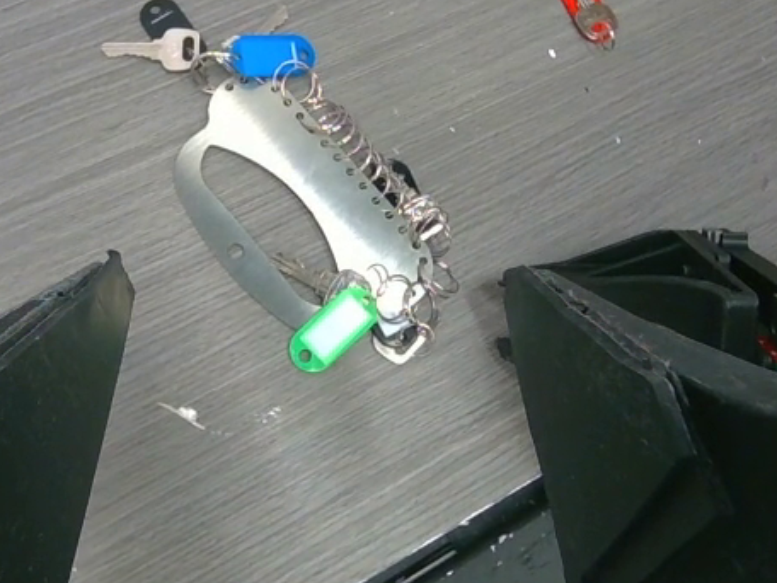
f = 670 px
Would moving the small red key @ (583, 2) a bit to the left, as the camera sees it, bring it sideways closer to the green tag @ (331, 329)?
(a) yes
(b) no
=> (a)
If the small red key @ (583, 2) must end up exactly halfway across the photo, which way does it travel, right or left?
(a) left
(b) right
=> (a)
